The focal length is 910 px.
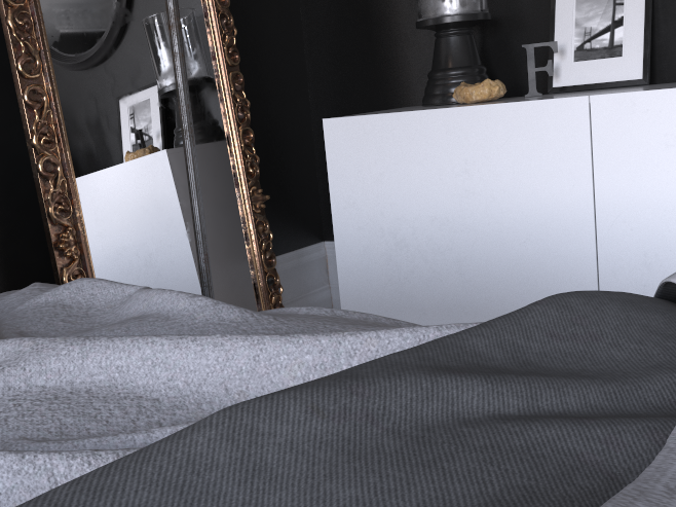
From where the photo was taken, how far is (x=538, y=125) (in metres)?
2.70

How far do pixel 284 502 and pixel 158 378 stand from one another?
1.24 ft

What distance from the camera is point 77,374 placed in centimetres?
92

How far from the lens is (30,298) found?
146 cm

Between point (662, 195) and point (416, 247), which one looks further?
point (416, 247)

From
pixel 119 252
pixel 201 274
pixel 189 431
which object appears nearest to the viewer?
pixel 189 431

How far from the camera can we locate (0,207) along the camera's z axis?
8.86 feet

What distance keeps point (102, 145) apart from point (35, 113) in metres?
0.27

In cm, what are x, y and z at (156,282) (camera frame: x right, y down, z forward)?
(-60, 10, 299)

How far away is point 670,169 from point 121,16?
1.74 m

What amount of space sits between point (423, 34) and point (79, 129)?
1.47 m

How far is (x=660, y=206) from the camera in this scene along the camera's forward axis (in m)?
2.55

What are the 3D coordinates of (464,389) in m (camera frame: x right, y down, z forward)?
(0.10, 0.11, 0.72)

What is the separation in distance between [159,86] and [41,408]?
7.66 ft

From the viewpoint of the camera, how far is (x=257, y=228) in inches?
134

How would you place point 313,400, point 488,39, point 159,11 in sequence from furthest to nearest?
point 488,39, point 159,11, point 313,400

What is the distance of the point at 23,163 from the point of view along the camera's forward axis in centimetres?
276

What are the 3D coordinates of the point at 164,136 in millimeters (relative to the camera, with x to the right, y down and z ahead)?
(-588, -398, 3064)

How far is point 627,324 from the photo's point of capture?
93 cm

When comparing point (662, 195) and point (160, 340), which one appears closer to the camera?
point (160, 340)

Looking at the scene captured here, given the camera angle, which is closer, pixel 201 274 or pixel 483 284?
pixel 201 274

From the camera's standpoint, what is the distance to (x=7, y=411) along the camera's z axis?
851mm

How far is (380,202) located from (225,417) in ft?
8.01
